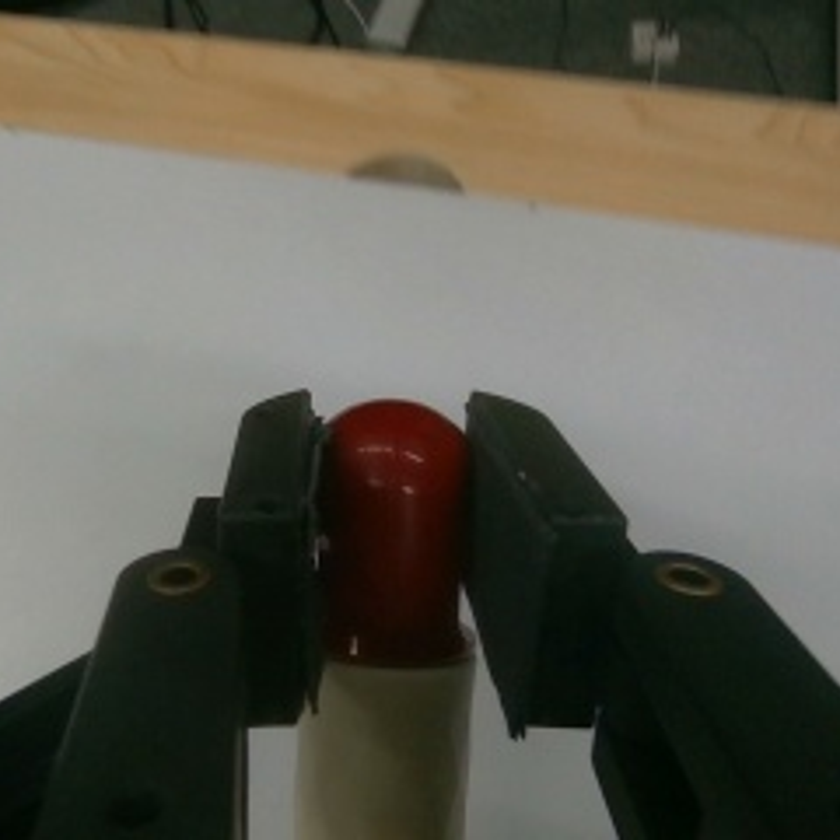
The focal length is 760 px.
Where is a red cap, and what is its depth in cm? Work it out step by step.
Pixel: (393, 449)
Endpoints: (392, 400), (392, 663)
Apparent size = 663 - 400 = 263 px
Real size ≈ 3.2 cm
Depth = focal length * real size / apparent size = 760 * 3.2 / 263 = 9.2 cm
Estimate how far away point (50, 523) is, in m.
0.21
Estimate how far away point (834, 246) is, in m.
0.27
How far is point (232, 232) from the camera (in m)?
0.26
